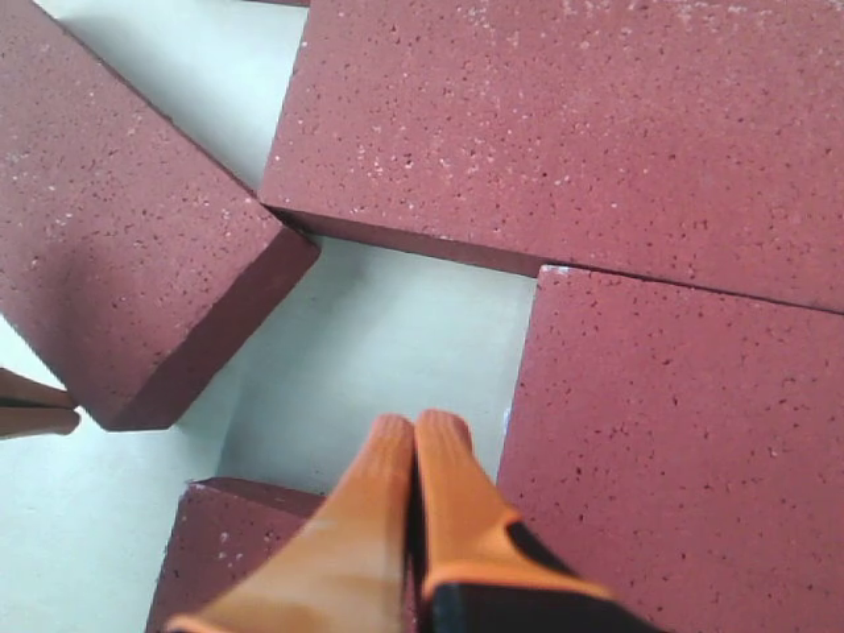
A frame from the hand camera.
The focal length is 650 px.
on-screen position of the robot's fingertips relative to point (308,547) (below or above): above
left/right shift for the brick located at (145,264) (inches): 4.9 left
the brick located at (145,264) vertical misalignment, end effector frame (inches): 0.9 down
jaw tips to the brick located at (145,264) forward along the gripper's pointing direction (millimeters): 185
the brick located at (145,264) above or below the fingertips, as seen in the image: above
